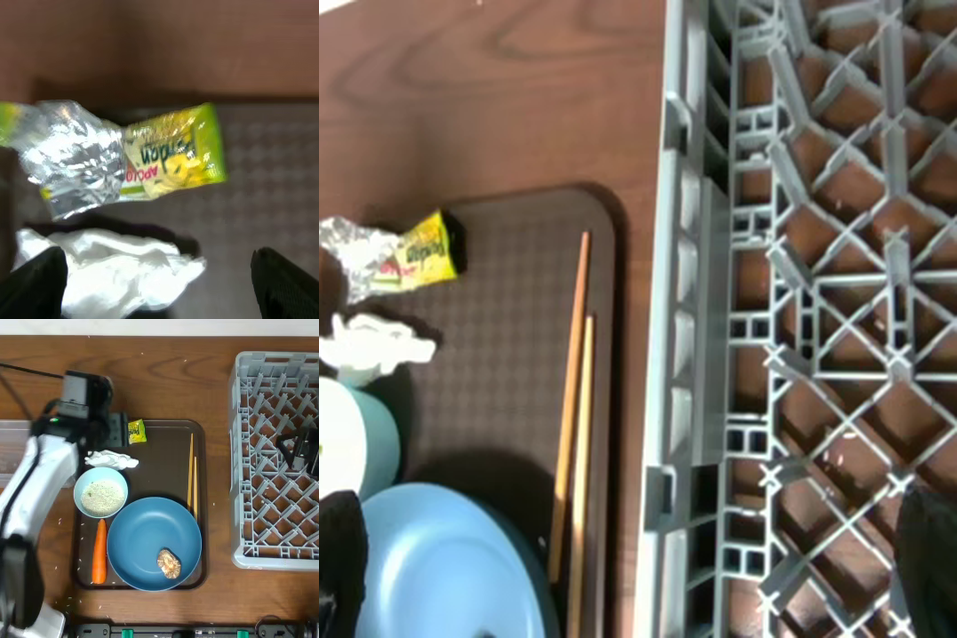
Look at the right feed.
the rack seen at column 688, row 216 approach depth from fingertips:
25 centimetres
the rack seen at column 688, row 216 horizontal side vs hand:
Right
